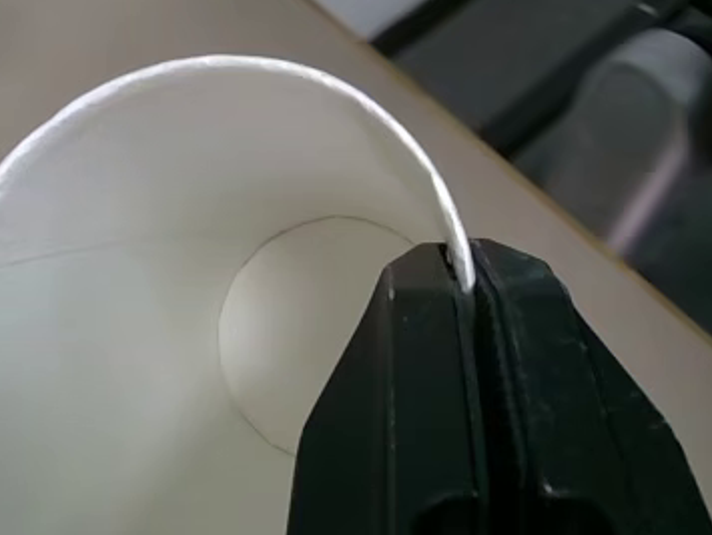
Prompt: I'm wondering how far pixel 141,85 is from pixel 193,369.
(A) 3 in
(B) 14 in
(C) 7 in
(D) 31 in
Response: A

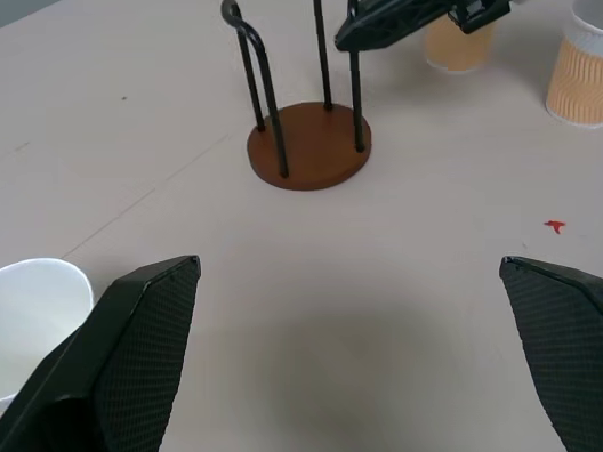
Prompt: I'm wondering how far pixel 27,228 is from pixel 506,134.
(A) 10 in
(B) 39 in
(C) 16 in
(D) 25 in
Response: C

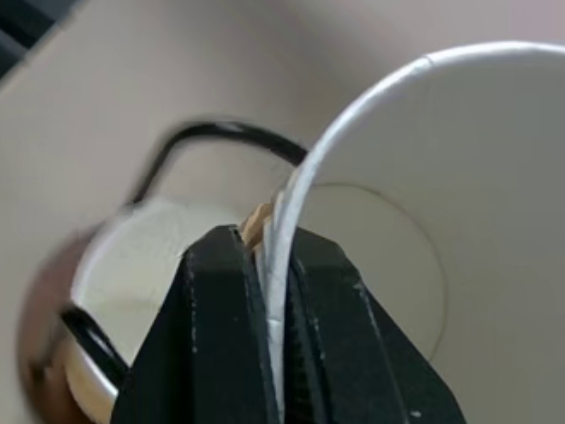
Prompt: I'm wondering how far pixel 112,52 is from pixel 23,418.
(A) 7 in
(B) 15 in
(C) 30 in
Response: A

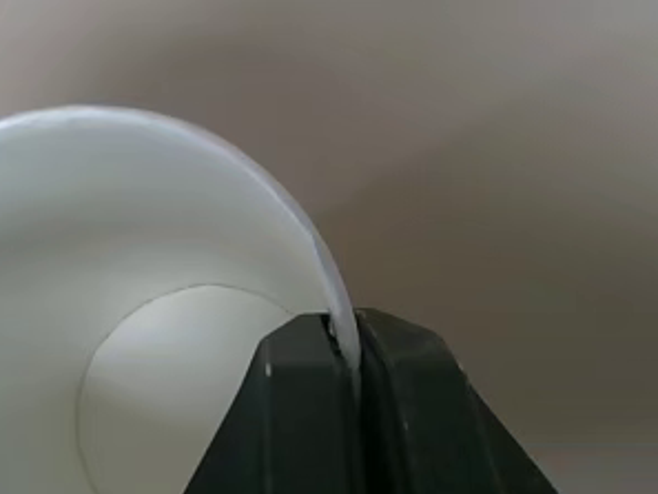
Prompt: I'm wondering how far pixel 69,424 is from pixel 399,430.
(A) 4 in
(B) 2 in
Response: A

